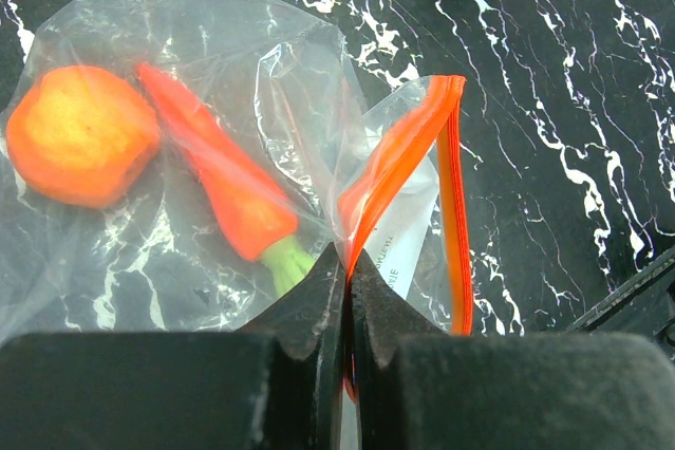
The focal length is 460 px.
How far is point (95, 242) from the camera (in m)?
0.270
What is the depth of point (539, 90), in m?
0.389
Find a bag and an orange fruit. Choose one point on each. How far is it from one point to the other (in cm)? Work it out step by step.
Bag: at (189, 156), depth: about 28.2 cm
Orange fruit: at (83, 132), depth: about 24.3 cm
Gap across the image: about 4.4 cm
Depth gap = 28.2 - 24.3 = 3.9 cm
Straight-line distance = sqrt(gap across the image^2 + depth gap^2) = sqrt(4.4^2 + 3.9^2) = 5.9 cm
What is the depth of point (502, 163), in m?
0.369
